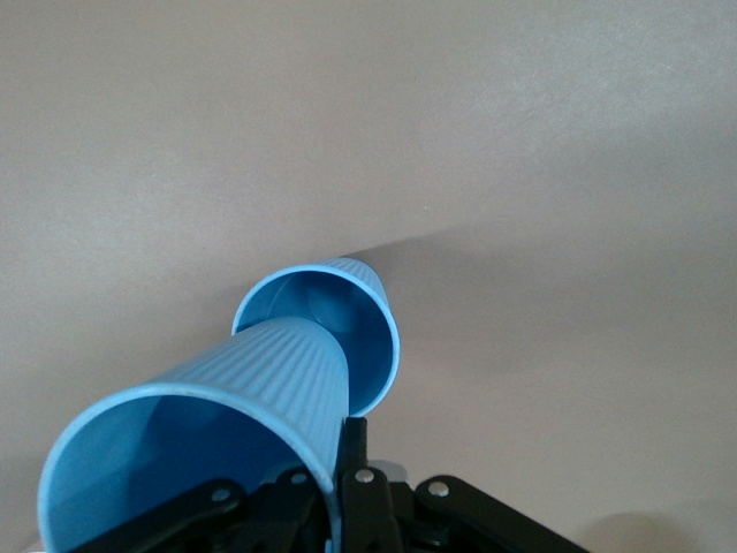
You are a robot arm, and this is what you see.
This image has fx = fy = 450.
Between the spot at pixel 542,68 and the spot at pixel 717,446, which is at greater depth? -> The spot at pixel 717,446.
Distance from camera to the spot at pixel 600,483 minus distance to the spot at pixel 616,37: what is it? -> Approximately 2.6 inches.
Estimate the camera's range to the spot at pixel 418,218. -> Approximately 11.9 inches.
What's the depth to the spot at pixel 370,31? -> Approximately 11.0 inches.
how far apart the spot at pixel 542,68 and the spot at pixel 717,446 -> Approximately 11.5 inches.
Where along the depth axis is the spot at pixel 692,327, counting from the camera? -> Approximately 11.9 inches.
